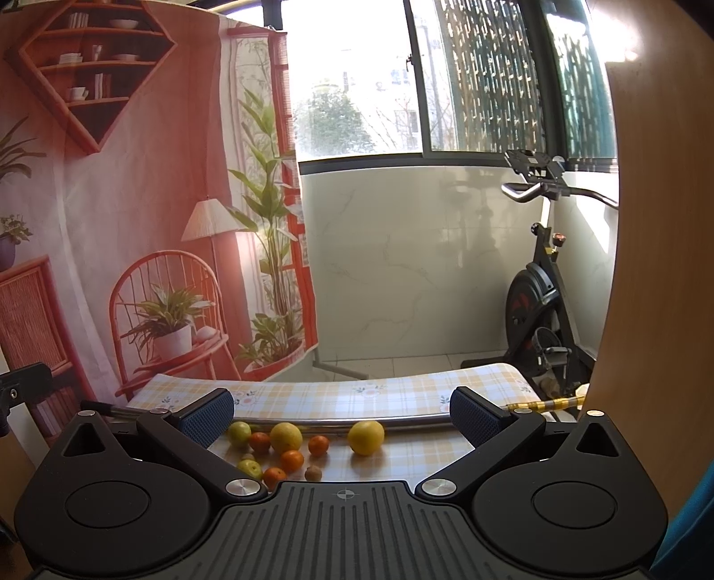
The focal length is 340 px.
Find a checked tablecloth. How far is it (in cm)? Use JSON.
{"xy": [338, 396], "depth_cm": 69.2}
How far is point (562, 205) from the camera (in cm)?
126.8
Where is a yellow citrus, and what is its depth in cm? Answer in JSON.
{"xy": [366, 437], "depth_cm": 50.5}
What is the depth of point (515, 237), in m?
1.511
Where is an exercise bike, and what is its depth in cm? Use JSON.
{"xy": [540, 307], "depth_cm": 110.3}
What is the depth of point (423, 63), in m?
1.345
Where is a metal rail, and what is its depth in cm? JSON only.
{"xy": [338, 423], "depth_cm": 56.7}
